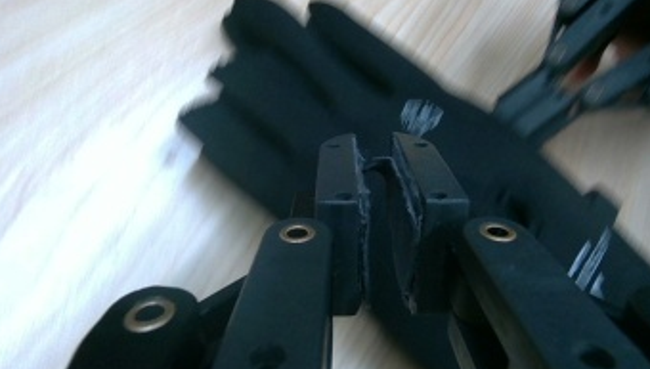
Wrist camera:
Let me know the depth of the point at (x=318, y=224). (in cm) 7.8
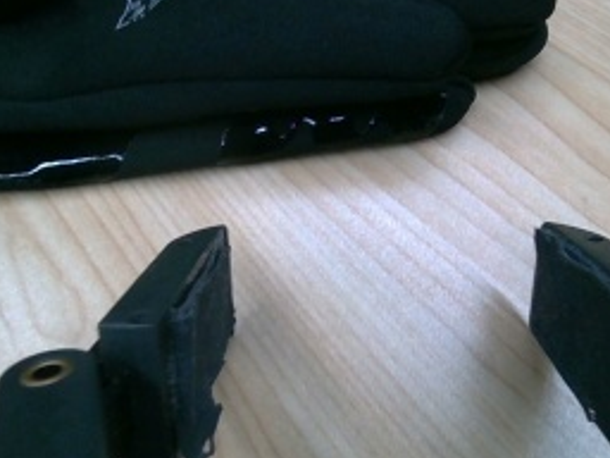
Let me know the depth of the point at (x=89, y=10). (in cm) 12.0
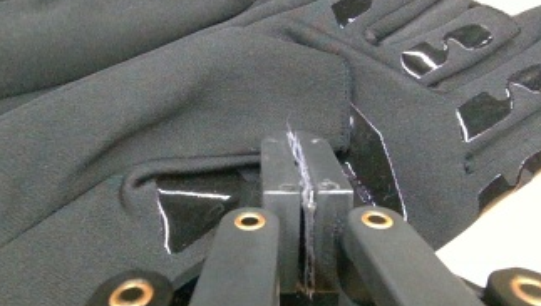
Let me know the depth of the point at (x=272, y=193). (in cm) 7.7
